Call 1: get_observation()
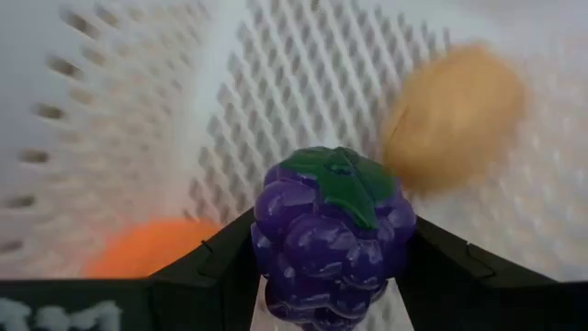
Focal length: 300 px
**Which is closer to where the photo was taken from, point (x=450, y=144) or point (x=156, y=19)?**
point (x=450, y=144)

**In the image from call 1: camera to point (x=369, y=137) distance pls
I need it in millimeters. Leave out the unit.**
133

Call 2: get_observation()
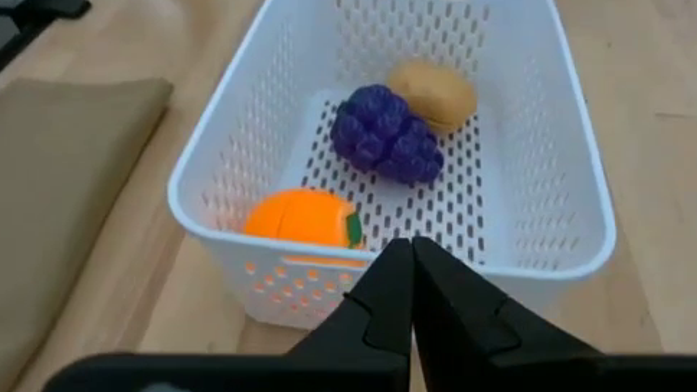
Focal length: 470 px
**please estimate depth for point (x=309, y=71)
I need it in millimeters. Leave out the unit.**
287

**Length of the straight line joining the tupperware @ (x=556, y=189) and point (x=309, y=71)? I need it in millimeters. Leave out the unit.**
165

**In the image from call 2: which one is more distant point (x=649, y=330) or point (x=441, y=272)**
point (x=649, y=330)

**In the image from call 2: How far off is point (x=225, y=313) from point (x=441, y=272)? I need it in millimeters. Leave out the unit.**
161

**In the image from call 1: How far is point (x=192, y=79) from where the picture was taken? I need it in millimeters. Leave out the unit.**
131

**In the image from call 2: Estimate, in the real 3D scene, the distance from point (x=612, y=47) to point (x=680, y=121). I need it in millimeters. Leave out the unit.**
88

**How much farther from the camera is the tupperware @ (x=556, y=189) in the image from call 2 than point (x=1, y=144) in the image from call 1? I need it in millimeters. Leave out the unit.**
74

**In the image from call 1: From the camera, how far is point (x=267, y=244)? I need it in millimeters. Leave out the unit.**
73

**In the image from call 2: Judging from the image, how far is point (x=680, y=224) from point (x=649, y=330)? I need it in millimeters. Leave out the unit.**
73

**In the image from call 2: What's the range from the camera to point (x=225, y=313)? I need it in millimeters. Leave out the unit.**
221

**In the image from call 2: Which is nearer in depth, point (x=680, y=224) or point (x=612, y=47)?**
point (x=680, y=224)

